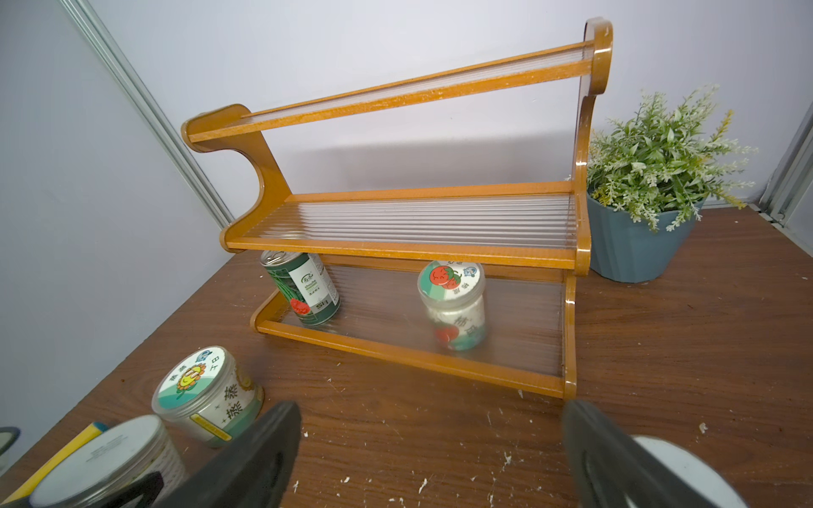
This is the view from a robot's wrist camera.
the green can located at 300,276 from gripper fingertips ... 36.5 centimetres
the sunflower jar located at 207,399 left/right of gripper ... Left
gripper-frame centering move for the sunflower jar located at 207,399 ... Left: 24.7 centimetres, down: 19.6 centimetres
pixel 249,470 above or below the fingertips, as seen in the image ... Below
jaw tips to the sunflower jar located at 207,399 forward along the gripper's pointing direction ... 15.9 centimetres
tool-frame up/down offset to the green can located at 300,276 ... Down: 12.2 centimetres
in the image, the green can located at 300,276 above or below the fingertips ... Above
